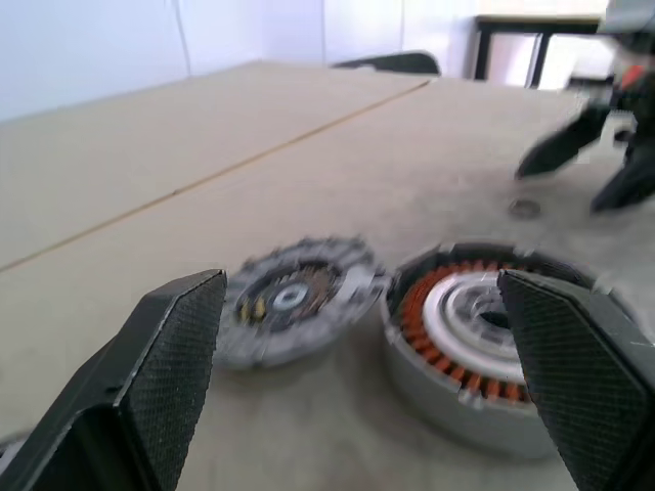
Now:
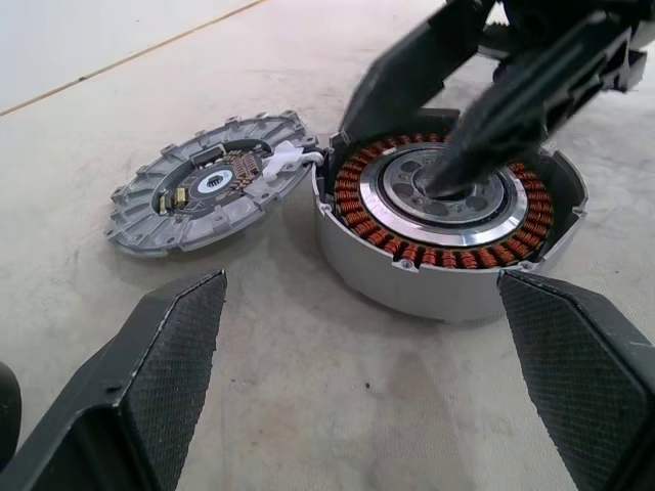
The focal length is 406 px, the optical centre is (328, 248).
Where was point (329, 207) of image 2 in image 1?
[395, 335]
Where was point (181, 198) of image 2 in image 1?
[260, 311]
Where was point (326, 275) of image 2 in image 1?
[391, 396]
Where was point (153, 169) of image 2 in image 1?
[235, 278]
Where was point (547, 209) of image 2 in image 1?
hidden
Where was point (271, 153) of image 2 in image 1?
[343, 277]
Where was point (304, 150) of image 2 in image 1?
[374, 278]
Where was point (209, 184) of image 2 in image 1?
[284, 300]
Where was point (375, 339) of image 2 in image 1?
[438, 467]
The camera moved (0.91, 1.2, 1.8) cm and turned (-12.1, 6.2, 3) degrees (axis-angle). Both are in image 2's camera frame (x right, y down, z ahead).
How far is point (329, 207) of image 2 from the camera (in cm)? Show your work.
In image 1: (395, 335)
Lens distortion: small
Without the rotation = (395, 335) rotated by (12.1, -6.2, -3) degrees = (352, 245)
Shift in y = 245 − 207 = 38 px
Pixels from centre = 245 − 248 = -3 px
Depth = (focal length × move down − pixels from centre × move ahead) ÷ shift = (406 × 1.2 − (-3) × 1.8) ÷ 38 = (487.2 − (-5.4)) ÷ 38 = 492.6 ÷ 38 = 13.0 cm
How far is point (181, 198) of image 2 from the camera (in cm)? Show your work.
In image 1: (260, 311)
Lens distortion: small
Without the rotation = (260, 311) rotated by (12.1, -6.2, -3) degrees = (216, 230)
Shift in x = 216 − 181 = 35 px
Pixels from centre = 216 − 328 = -112 px
Depth = (focal length × move right − pixels from centre × move ahead) ÷ shift = (406 × 0.91 − (-112) × 1.8) ÷ 35 = (369.46 − (-201.6)) ÷ 35 = 571.06 ÷ 35 = 16.3 cm
